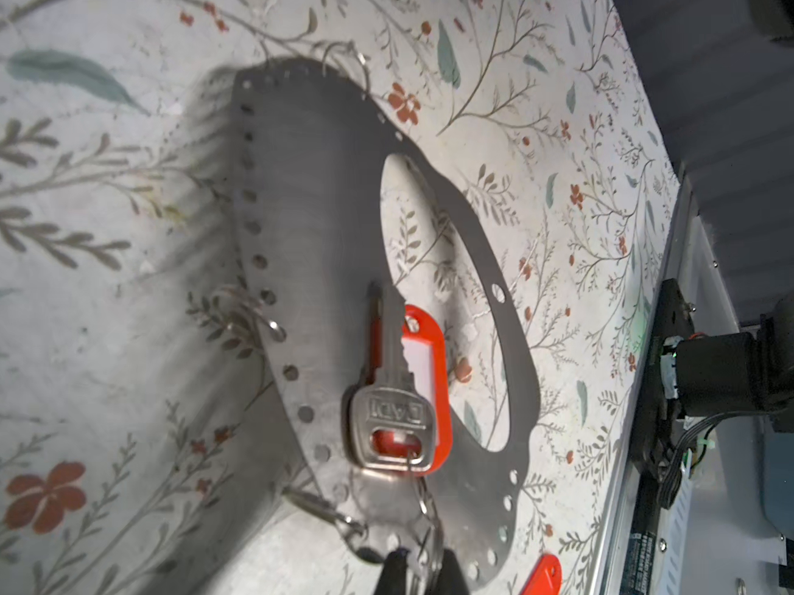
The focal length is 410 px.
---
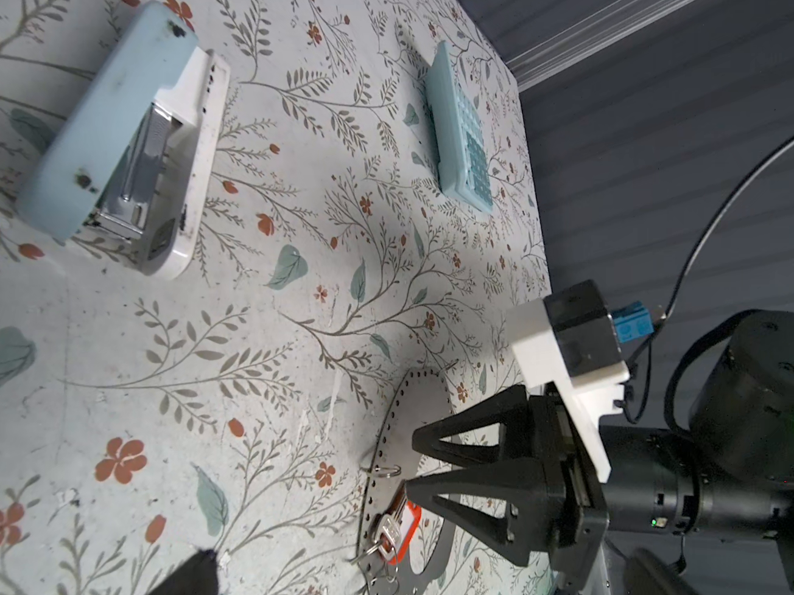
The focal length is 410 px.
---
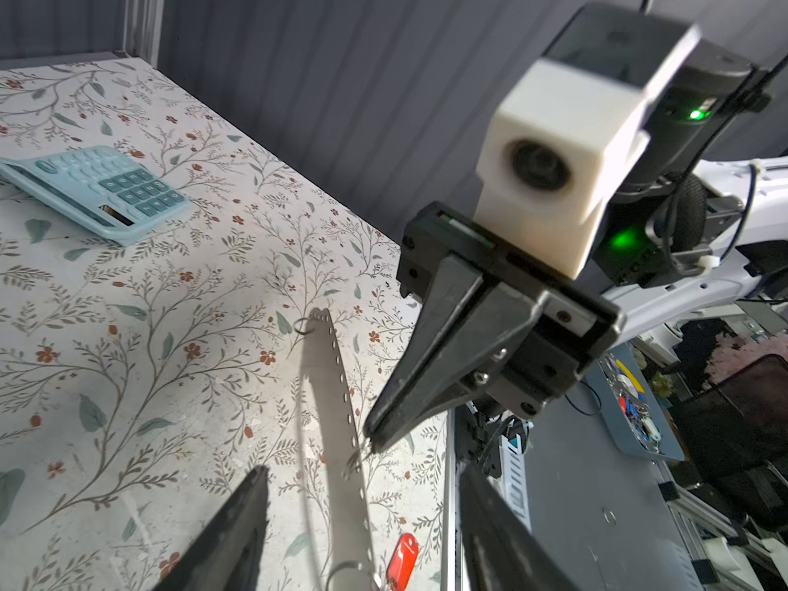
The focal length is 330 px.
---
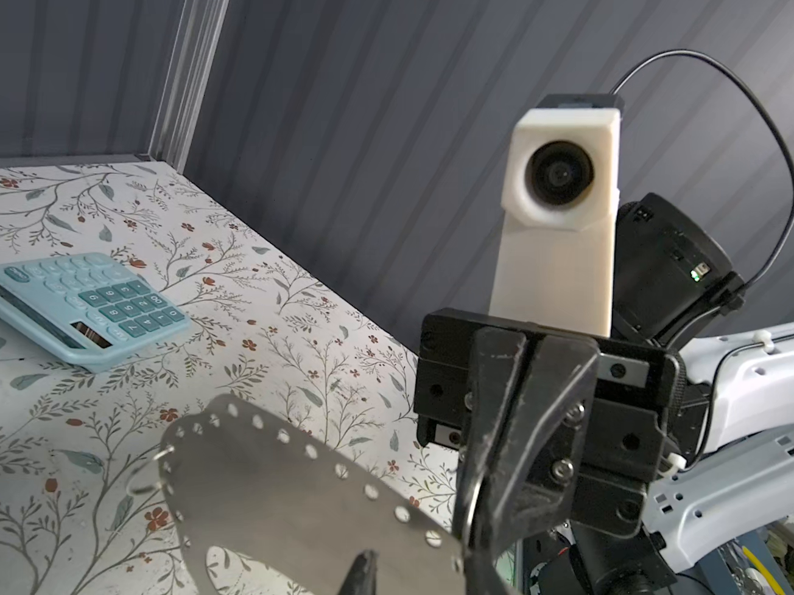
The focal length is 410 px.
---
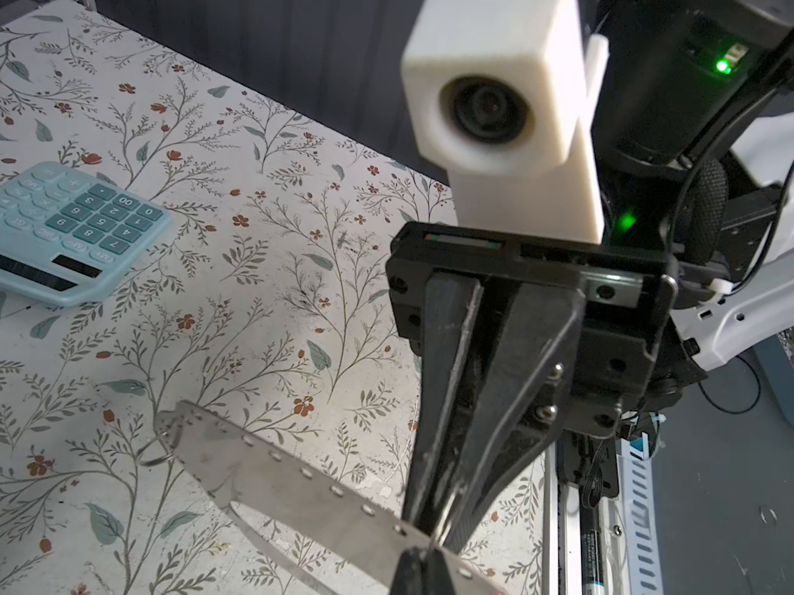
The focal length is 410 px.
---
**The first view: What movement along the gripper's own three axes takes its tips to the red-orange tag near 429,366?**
Right 0.4 cm / up 2.5 cm / forward 4.6 cm.

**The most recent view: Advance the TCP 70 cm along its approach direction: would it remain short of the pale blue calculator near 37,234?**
No.

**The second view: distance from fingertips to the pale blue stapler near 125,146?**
16.6 cm.

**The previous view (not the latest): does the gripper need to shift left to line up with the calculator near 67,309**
Yes.

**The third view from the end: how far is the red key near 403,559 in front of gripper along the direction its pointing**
11.5 cm.

